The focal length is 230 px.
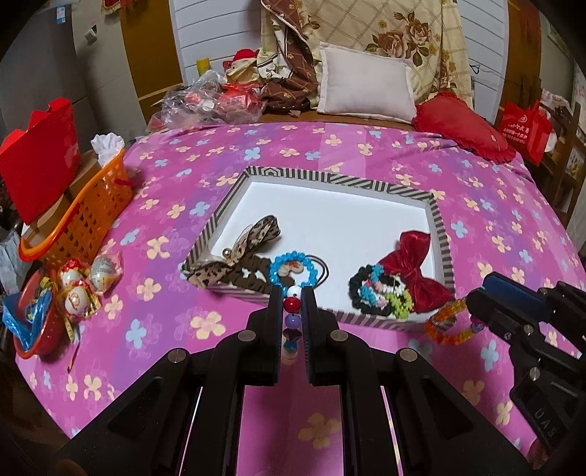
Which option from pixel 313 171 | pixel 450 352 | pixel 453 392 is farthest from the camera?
pixel 313 171

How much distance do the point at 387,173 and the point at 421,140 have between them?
240mm

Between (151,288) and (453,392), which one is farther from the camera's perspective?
(151,288)

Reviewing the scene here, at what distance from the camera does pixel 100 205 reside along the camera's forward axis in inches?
13.14

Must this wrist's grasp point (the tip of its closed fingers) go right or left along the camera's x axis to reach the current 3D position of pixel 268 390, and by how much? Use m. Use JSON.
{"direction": "left", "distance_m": 0.022}

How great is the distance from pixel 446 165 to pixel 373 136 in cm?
21.0

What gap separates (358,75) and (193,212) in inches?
32.32

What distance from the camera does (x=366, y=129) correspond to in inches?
21.84

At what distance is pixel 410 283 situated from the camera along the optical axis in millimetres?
241

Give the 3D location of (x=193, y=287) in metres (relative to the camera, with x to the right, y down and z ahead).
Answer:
(-0.130, 0.063, 0.280)

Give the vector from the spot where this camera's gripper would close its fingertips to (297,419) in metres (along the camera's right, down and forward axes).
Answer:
(0.008, 0.143, 0.042)

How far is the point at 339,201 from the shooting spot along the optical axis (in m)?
0.36

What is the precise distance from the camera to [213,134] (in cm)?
61.2

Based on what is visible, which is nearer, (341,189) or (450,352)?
(450,352)

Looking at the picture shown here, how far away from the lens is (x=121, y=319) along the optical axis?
0.804 feet

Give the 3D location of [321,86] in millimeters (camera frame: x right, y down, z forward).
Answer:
(124, -611, 748)

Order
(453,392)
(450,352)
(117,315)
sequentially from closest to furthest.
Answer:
(453,392) < (450,352) < (117,315)

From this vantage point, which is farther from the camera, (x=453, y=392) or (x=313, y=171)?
(x=313, y=171)

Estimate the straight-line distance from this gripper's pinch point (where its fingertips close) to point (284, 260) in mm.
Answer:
138

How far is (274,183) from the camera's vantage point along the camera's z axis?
0.40m

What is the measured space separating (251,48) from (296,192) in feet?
2.95

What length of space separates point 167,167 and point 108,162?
0.587ft

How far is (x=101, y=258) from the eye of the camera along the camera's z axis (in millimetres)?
269

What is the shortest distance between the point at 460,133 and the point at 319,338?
82.7 centimetres

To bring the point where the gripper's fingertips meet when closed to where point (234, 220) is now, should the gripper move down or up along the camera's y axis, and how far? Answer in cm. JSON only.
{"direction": "up", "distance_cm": 6.6}

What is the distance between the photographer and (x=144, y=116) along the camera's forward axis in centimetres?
100.6

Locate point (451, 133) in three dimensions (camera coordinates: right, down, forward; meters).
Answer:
(0.542, -0.357, 0.551)
